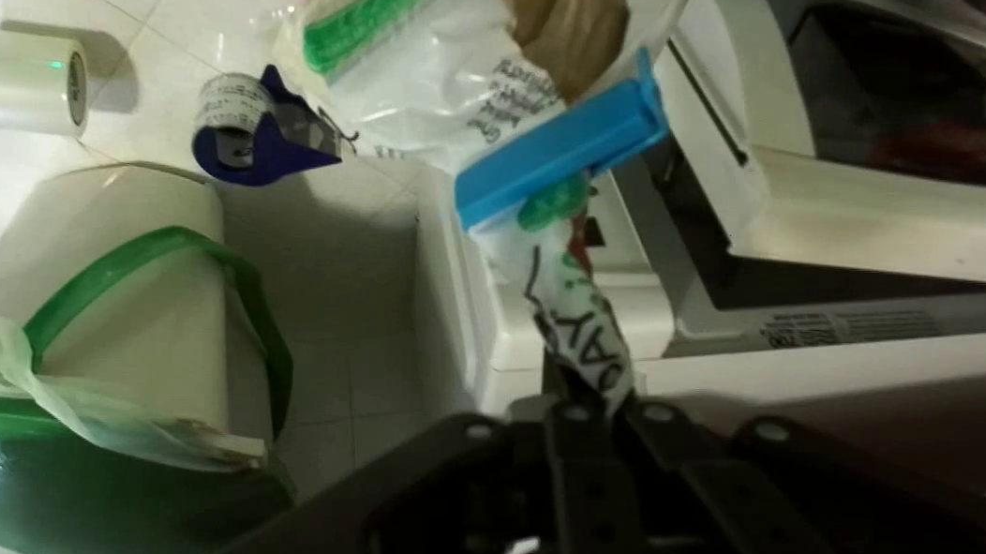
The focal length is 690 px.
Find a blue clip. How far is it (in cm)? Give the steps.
Position in the image: (617, 125)
Edge pixels: (461, 224), (658, 90)
Span in pixels = √((658 − 461)² + (224 − 90)²) = 238 px
Actual span ≈ 4.5 cm
Depth = focal length × actual span ÷ span in pixels = 690 × 4.5 ÷ 238 = 13.0 cm
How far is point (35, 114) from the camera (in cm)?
40.4
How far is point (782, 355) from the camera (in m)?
0.338
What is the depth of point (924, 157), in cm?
41.1
